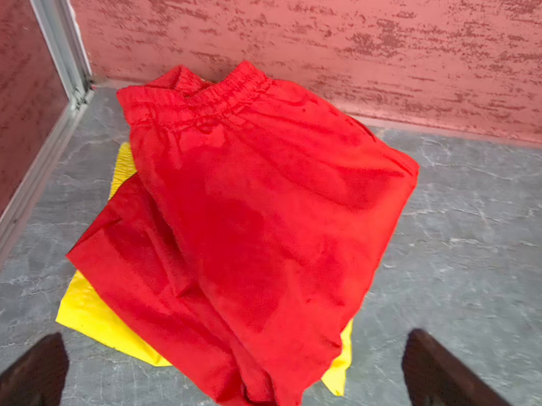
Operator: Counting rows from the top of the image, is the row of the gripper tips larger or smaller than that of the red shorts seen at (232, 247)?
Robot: The row number is larger for the gripper tips.
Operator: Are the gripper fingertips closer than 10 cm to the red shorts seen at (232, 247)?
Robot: no
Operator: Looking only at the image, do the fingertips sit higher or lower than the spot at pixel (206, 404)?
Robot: The fingertips are higher in the image.
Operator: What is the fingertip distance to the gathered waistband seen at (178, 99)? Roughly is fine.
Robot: Close to 12 in.
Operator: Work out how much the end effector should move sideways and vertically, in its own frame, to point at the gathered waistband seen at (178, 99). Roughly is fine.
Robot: Move the gripper 2 in to the left and 1 in down.
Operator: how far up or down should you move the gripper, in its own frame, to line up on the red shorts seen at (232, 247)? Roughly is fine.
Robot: The up/down move of the end effector in its own frame that lines it up with the red shorts seen at (232, 247) is 5 in down.
